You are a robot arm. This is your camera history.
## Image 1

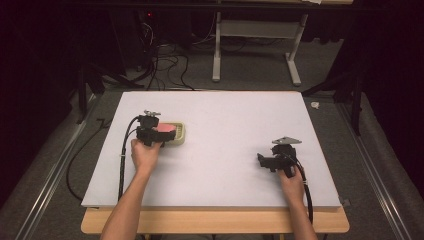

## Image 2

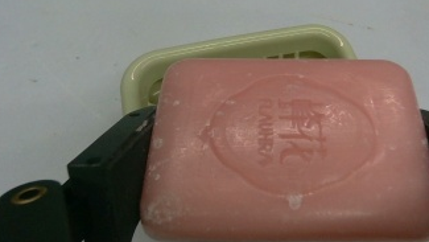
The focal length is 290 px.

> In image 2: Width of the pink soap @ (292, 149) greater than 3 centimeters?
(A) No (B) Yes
B
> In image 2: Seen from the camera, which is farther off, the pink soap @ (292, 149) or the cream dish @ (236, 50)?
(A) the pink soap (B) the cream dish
B
